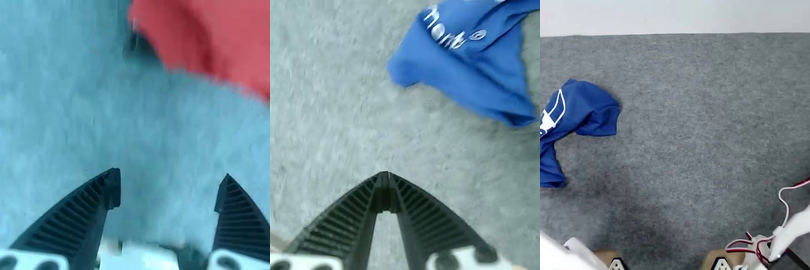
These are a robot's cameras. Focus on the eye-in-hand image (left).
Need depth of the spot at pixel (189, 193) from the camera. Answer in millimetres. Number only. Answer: 243
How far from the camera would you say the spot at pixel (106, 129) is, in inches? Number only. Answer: 9.0
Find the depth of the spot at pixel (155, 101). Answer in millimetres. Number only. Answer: 222
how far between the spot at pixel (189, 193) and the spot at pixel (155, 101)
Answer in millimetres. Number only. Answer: 94
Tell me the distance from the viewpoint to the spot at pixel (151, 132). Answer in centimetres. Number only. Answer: 22.9
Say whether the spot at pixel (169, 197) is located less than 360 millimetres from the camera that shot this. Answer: Yes.
